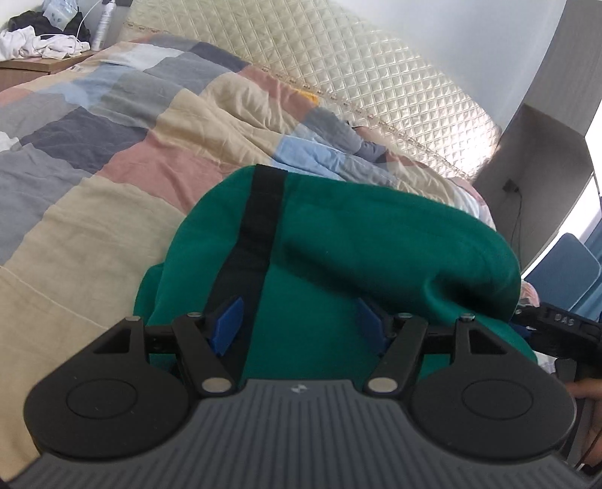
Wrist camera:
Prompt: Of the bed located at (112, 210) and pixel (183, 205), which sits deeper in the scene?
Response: pixel (183, 205)

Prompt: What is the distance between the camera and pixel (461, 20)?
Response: roughly 85.0 centimeters

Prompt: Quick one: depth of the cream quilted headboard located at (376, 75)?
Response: roughly 92.1 centimeters

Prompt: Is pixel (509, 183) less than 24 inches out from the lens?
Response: nope

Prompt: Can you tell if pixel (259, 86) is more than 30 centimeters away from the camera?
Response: yep

